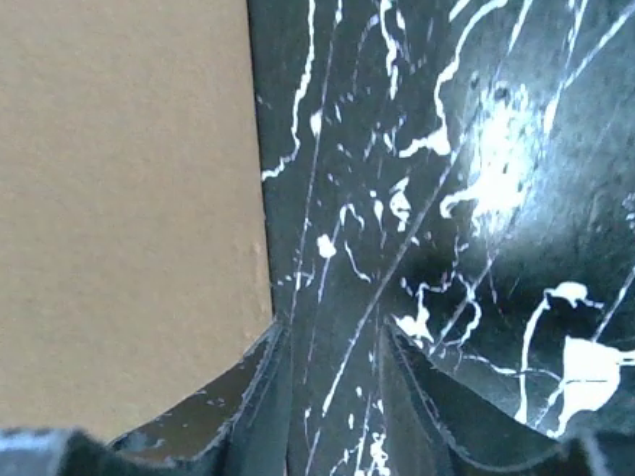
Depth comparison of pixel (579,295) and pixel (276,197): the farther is pixel (276,197).
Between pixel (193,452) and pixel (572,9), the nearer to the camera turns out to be pixel (193,452).
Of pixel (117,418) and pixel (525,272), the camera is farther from pixel (117,418).
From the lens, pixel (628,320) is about 120 millimetres away.
